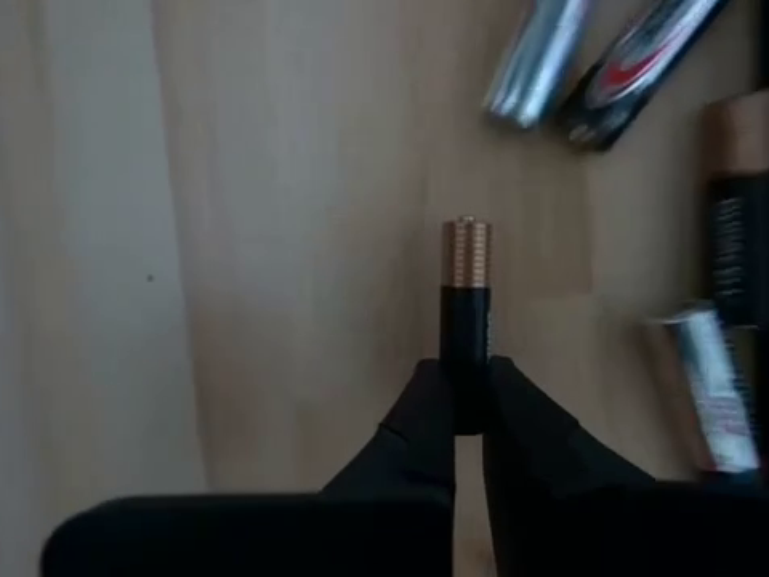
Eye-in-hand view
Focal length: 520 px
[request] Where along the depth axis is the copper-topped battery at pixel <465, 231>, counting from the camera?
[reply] about 0.102 m
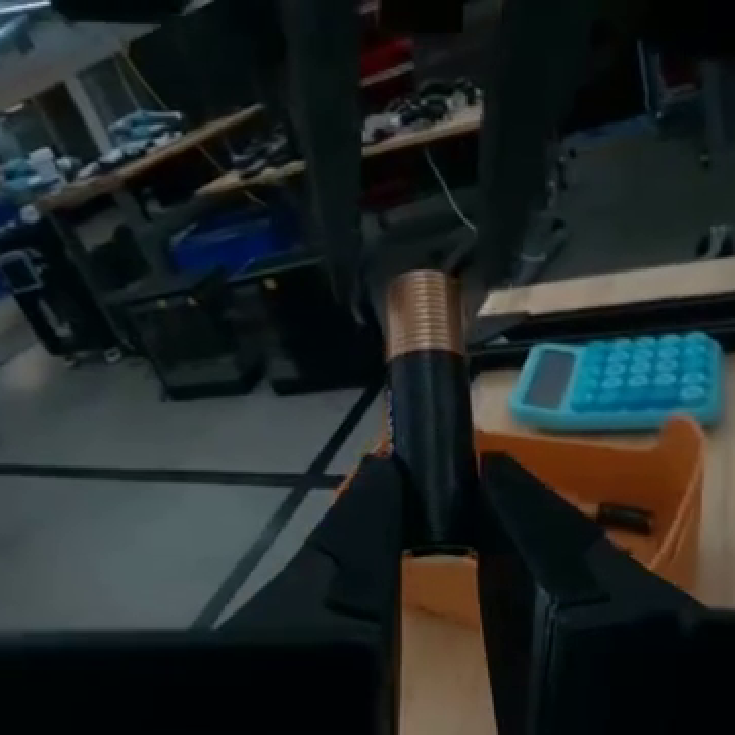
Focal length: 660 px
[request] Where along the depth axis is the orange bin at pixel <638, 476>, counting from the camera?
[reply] about 0.412 m
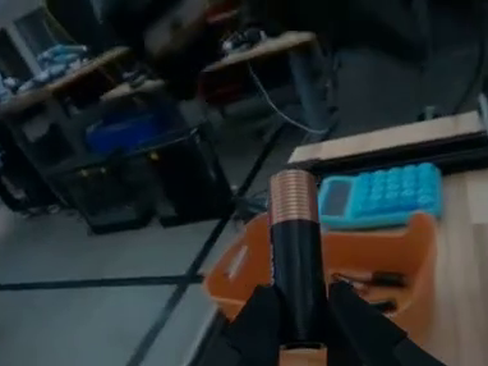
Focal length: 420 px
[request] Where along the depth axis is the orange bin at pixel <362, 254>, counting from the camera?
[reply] about 0.437 m
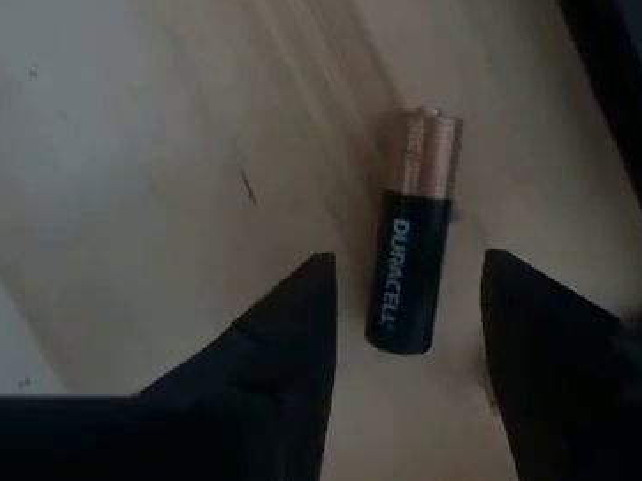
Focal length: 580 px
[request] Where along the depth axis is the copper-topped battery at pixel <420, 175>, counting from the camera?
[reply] about 0.115 m
